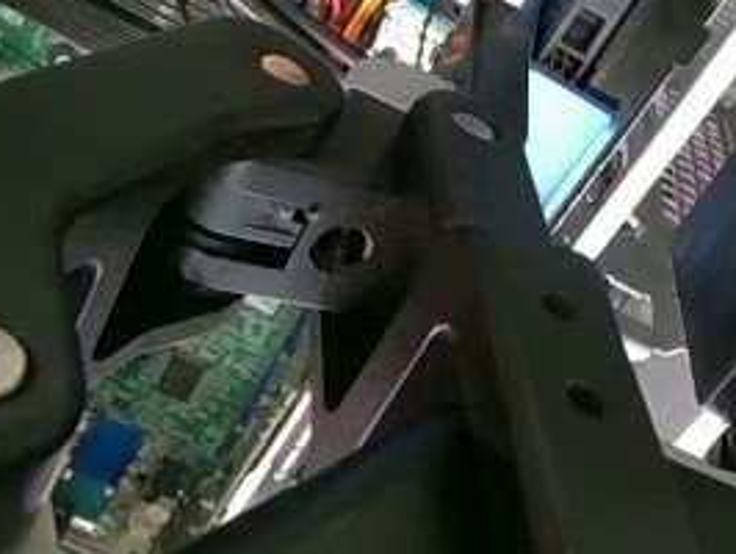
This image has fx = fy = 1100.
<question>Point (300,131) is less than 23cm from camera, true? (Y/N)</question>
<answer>Y</answer>
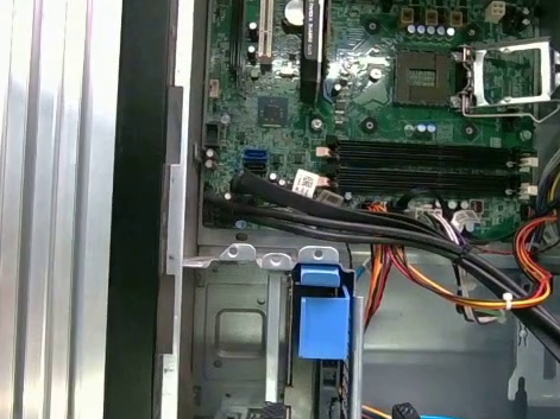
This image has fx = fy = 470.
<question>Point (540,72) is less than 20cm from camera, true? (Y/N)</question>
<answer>N</answer>
